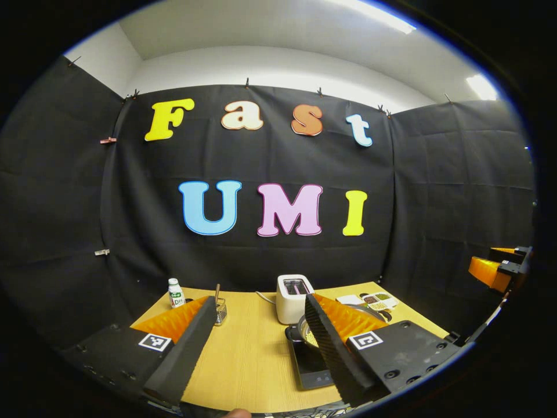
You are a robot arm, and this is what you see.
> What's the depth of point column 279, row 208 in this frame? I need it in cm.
about 99.3 cm
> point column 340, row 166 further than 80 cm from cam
yes
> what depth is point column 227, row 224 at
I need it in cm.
about 95.2 cm
